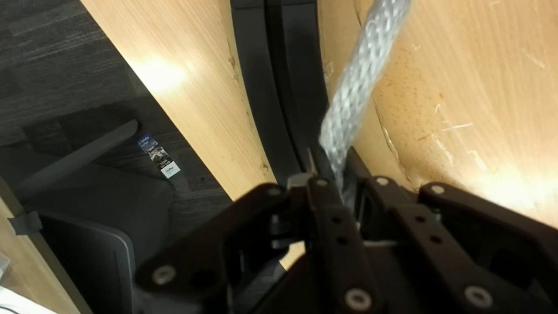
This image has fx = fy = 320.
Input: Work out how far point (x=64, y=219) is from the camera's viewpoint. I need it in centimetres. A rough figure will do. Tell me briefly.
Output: About 103 cm from the camera.
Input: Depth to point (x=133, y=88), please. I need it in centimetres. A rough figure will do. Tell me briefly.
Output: 133 cm or so.
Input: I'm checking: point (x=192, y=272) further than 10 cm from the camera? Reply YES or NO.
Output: NO
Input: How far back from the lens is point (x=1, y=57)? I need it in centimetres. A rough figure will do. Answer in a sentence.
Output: Point (x=1, y=57) sits about 138 cm away.
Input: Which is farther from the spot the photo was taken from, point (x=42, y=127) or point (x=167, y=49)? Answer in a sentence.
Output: Point (x=42, y=127) is the more distant one.
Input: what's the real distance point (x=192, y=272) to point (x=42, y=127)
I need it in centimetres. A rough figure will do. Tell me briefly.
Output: About 179 cm.
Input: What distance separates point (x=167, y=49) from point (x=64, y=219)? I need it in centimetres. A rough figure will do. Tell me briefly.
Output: About 97 cm.
